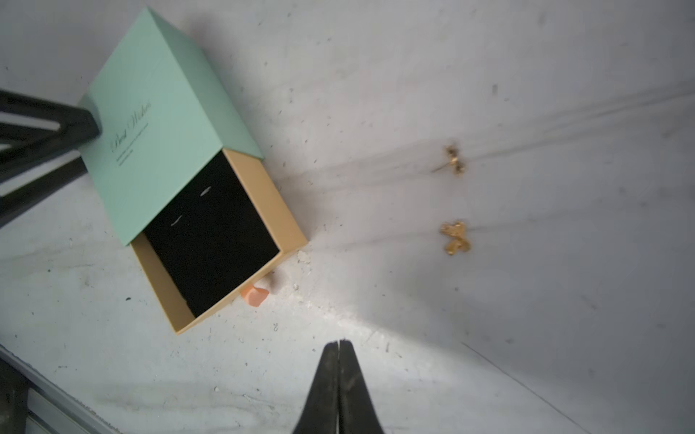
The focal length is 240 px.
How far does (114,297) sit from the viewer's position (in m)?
0.20

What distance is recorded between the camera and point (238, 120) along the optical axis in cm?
15.5

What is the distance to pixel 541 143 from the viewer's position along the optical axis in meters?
0.11

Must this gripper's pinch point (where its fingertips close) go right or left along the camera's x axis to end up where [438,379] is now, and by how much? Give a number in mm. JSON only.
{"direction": "right", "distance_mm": 51}

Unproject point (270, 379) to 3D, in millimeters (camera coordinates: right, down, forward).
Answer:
(-45, 99, 159)

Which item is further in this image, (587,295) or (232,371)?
(232,371)

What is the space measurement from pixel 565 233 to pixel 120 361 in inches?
12.60

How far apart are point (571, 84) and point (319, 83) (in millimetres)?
121

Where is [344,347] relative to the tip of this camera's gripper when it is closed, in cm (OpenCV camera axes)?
(0.1, -0.7, -0.7)

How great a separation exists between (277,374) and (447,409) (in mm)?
101

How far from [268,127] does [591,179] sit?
0.17 m

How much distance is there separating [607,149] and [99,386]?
382mm

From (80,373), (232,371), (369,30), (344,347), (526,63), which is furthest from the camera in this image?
(80,373)

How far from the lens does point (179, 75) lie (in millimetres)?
131

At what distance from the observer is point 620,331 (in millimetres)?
103

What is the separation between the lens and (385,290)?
13.4 centimetres

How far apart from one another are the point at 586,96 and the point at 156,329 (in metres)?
0.30

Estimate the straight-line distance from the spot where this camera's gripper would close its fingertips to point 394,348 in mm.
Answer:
51

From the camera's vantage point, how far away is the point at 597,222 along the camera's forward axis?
4.12 inches

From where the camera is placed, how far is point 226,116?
0.474 ft

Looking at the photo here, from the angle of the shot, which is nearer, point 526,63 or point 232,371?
point 526,63

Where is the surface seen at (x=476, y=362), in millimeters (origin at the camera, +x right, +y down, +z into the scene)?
(68, 67, 120)

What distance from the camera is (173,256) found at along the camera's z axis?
15.6cm

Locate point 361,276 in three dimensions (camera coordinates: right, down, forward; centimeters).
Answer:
(1.2, 3.1, 13.9)

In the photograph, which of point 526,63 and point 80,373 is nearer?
point 526,63

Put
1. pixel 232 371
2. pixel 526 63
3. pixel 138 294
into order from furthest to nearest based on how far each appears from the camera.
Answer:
pixel 138 294, pixel 232 371, pixel 526 63

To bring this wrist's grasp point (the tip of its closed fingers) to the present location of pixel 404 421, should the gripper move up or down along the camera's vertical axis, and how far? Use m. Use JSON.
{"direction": "down", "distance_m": 0.053}
